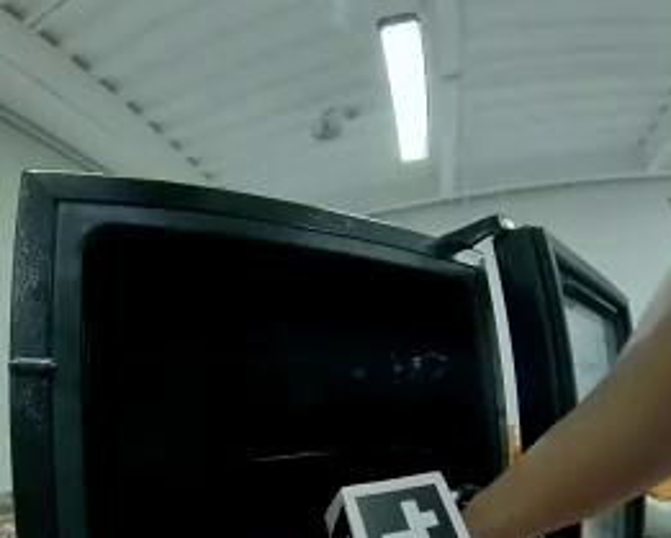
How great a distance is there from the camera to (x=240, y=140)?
287.0 centimetres

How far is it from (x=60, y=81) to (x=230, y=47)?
0.924 m

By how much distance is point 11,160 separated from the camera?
160.9 cm

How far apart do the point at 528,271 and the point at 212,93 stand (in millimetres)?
2518

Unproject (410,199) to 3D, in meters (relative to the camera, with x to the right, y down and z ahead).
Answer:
(0.640, -0.599, 3.590)

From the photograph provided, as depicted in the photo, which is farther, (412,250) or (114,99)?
(114,99)

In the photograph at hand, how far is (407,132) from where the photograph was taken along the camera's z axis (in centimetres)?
249.5

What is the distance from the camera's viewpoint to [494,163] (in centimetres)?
344.6

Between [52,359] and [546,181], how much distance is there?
3814 mm

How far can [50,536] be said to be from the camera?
109 millimetres

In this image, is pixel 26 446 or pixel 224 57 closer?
pixel 26 446

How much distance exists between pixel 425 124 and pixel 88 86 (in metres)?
1.921

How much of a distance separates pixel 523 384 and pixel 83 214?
0.337 m

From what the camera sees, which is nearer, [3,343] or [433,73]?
[3,343]

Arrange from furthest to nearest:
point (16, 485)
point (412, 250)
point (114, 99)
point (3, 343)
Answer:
point (114, 99), point (3, 343), point (412, 250), point (16, 485)

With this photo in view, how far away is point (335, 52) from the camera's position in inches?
91.22

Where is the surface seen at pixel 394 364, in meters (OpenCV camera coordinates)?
(0.057, 0.085, 0.364)

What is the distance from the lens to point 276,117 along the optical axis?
8.959 feet

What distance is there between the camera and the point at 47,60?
5.517ft

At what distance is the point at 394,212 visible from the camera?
12.317ft

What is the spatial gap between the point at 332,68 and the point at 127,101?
1254mm

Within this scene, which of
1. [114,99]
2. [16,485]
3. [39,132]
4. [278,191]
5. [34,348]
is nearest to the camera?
[16,485]

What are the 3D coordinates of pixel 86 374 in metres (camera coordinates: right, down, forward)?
(-0.116, 0.045, 0.153)
